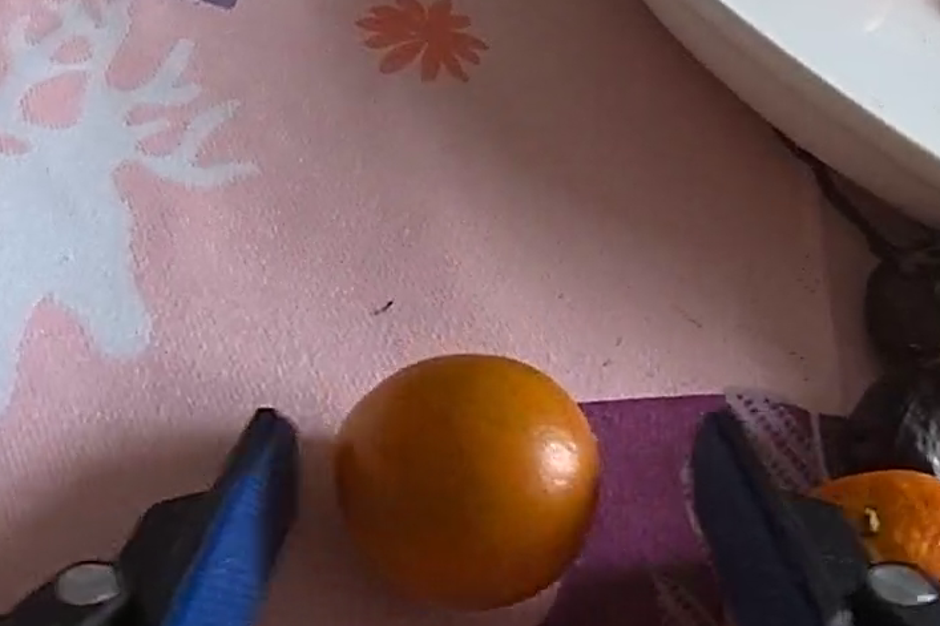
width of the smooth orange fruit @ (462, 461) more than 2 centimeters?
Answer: Yes.
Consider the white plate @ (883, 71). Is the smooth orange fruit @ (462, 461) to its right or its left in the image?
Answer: Left.
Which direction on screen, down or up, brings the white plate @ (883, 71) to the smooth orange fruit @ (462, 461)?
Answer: Down.
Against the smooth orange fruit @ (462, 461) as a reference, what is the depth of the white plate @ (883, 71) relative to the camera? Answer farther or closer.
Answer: Farther.
